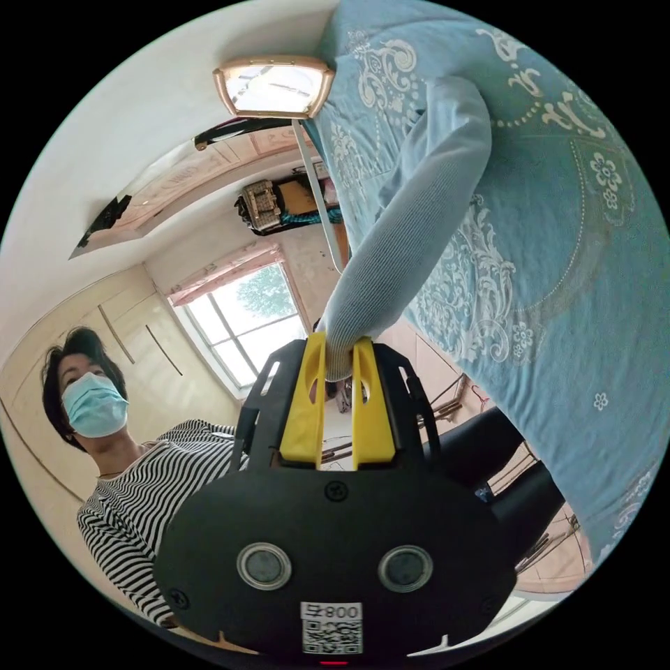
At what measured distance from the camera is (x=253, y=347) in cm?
536.5

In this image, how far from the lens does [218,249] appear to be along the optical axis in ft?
11.775

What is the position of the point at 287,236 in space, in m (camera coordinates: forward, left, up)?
(3.818, 1.097, 2.279)

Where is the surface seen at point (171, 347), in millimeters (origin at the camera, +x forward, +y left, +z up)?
(3959, 4249, -99)

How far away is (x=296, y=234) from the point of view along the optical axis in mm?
3826

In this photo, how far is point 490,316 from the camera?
411 mm

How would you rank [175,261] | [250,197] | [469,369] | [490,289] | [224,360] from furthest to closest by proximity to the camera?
[224,360]
[175,261]
[250,197]
[469,369]
[490,289]

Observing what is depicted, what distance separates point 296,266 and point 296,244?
1.671 ft

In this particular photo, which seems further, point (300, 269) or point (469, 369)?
point (300, 269)

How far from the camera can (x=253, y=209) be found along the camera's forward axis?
2513mm

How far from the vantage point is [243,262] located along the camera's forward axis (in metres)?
3.959

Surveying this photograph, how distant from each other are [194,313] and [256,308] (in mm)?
1856

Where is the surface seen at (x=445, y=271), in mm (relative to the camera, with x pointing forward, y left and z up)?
(530, -327, 220)

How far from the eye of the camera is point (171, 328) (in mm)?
4116

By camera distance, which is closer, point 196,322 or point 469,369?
point 469,369

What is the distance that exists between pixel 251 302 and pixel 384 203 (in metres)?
4.703

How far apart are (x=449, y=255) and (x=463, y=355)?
0.315 m

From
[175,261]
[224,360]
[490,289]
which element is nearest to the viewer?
[490,289]

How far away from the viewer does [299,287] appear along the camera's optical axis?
452.3 centimetres

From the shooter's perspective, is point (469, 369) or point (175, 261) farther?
point (175, 261)

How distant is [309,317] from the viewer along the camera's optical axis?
4973 millimetres

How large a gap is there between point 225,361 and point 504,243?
252.85 inches

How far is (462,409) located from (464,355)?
1.956m
